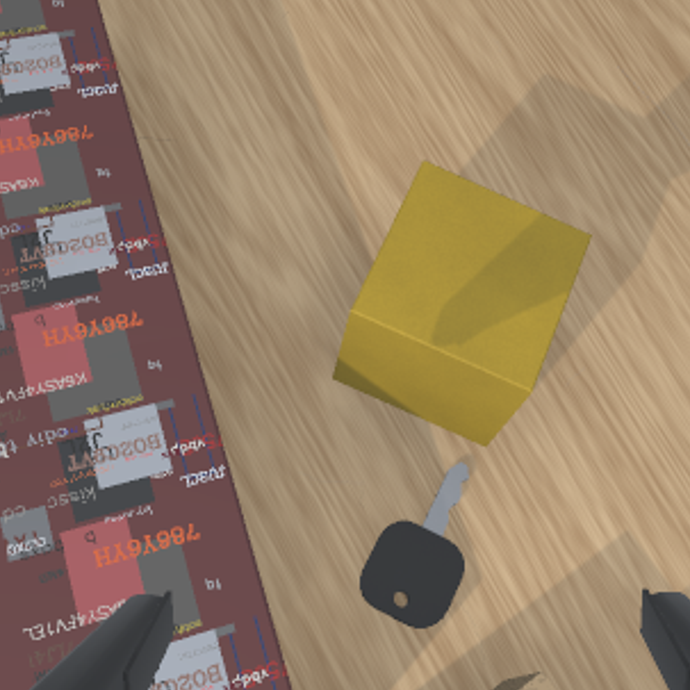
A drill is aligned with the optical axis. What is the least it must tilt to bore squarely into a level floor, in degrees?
23
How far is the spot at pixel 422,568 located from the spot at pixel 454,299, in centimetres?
7
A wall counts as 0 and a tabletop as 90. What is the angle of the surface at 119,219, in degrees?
90
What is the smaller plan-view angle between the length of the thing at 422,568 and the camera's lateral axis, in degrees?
63
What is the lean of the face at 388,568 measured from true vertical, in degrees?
90
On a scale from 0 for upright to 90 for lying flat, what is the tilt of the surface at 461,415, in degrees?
0
